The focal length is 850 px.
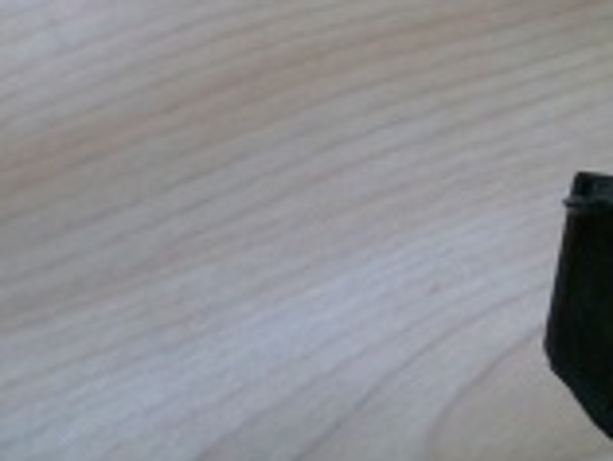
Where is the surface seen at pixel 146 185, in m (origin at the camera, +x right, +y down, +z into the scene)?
(-0.028, -0.008, 0.146)

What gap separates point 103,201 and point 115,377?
0.106 ft

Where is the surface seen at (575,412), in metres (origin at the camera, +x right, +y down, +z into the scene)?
(0.040, 0.028, 0.141)

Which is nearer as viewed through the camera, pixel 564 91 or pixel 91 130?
pixel 91 130

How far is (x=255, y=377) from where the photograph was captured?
5.15 inches

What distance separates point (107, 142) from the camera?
0.149 metres

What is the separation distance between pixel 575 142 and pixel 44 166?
10.0cm

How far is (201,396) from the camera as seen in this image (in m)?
0.127

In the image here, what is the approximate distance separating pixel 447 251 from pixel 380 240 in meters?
0.011

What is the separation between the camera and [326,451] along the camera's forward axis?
0.418 ft

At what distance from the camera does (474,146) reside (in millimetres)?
167

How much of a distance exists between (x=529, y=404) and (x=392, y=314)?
2.4cm

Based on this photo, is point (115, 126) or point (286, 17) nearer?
point (115, 126)

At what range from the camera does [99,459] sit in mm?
118

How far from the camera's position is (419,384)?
13.7cm

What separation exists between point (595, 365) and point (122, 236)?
74 mm

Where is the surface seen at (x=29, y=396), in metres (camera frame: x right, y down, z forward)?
(-0.041, 0.024, 0.120)

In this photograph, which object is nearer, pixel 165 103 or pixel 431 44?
pixel 165 103

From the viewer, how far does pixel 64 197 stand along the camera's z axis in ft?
0.460

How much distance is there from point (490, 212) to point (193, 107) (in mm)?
56

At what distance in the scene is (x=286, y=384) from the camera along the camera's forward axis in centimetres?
13.1
